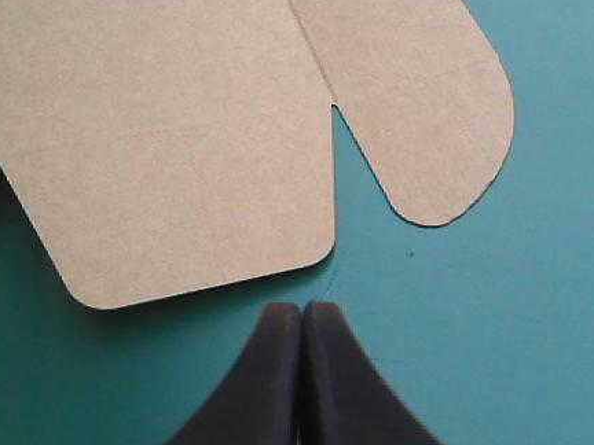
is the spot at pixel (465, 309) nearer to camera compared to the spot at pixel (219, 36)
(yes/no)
Yes.

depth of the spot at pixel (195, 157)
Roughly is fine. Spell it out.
Thirty-five centimetres.

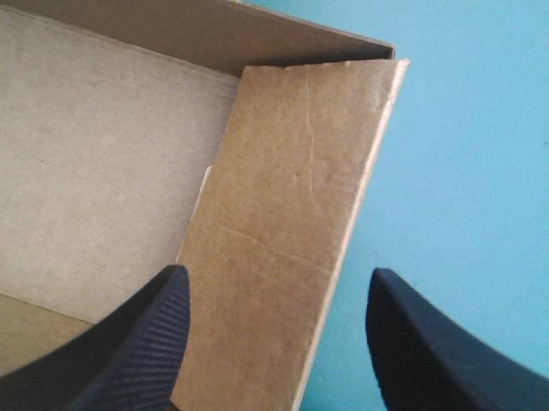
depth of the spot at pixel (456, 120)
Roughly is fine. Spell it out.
Twenty-eight centimetres.

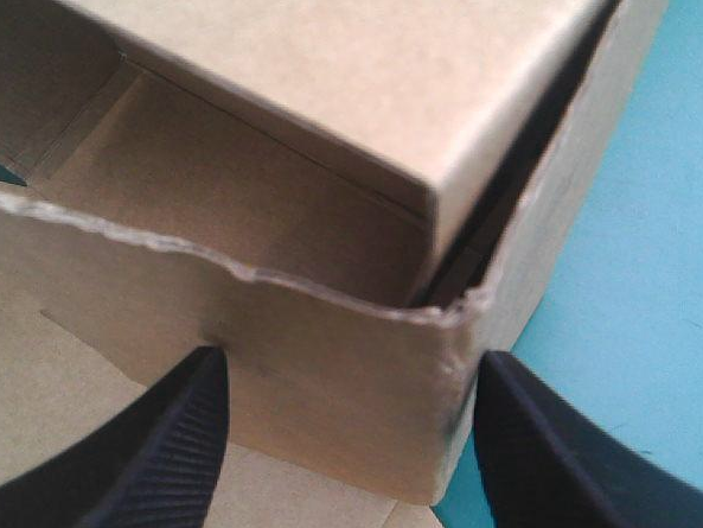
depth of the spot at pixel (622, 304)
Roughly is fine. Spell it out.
Twenty-six centimetres.

